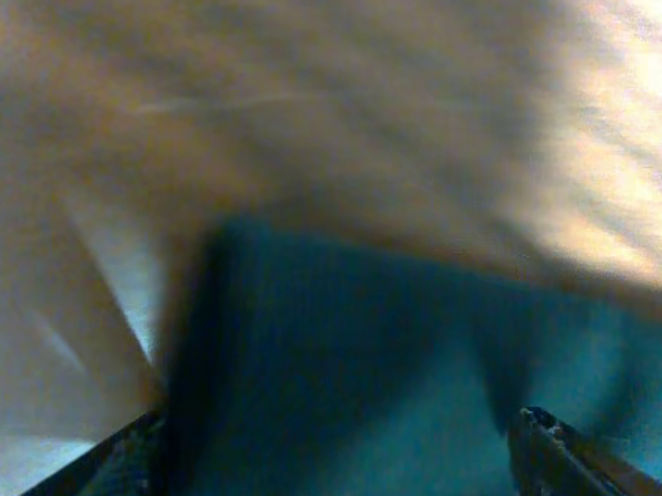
<question>What's the remaining forward stroke to the cloth at pixel (x=366, y=358)?
A) 16 millimetres
B) 32 millimetres</question>
<answer>A</answer>
<question>Need the left-right offset of the cloth at pixel (x=366, y=358) wrt the fingertips. I need it in mm.</question>
<answer>right: 6 millimetres</answer>
<question>wrist camera vertical offset from the gripper axis to the cloth at pixel (x=366, y=358)
I need it in mm.</question>
<answer>up: 6 millimetres</answer>
